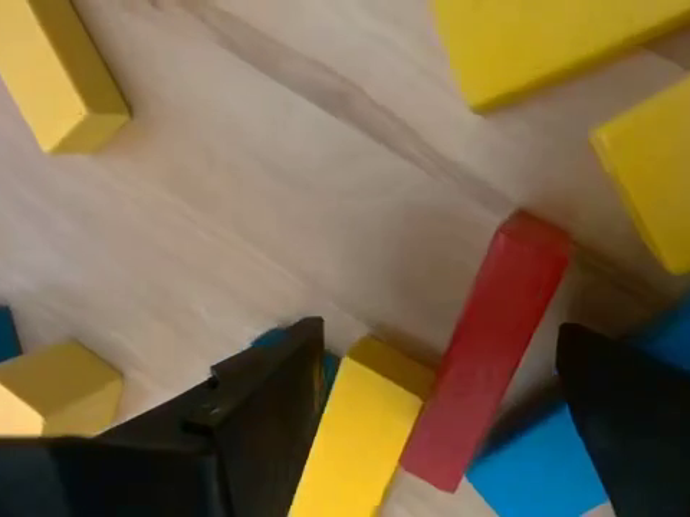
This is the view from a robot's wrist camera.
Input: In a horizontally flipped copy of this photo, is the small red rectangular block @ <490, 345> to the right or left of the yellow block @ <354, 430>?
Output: left
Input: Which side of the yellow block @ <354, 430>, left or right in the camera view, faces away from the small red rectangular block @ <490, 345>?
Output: left
